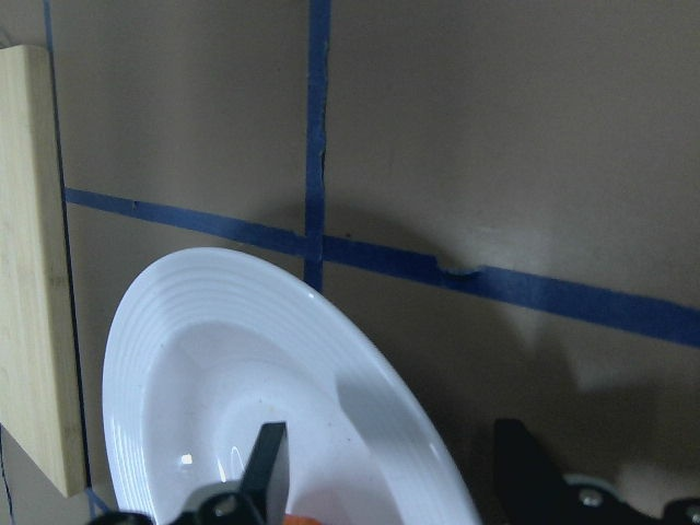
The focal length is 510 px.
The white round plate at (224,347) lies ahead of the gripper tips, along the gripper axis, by 0.046 m.
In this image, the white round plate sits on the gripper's left.
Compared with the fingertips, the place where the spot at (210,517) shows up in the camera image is lower.
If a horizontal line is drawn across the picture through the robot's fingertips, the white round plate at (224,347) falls above it.
